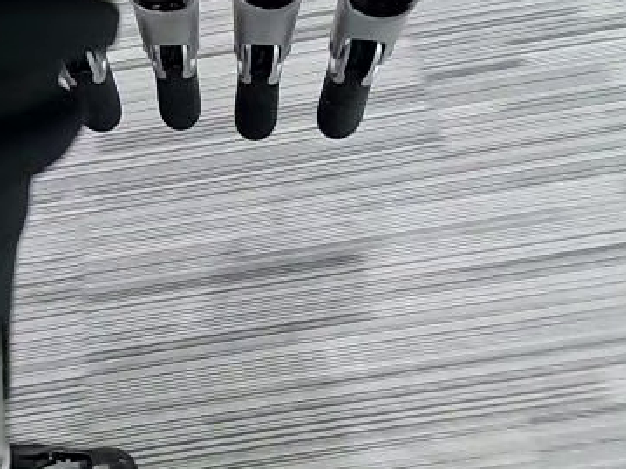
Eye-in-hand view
What's the z-distance of pixel (149, 285) from the camera? [inches] 23.6
What's the z-distance of pixel (253, 122) from the camera? [inches] 8.0
What's the z-distance of pixel (616, 231) from the camera? [inches] 26.5
What's the z-distance of pixel (586, 426) from the camera? [inches] 23.5
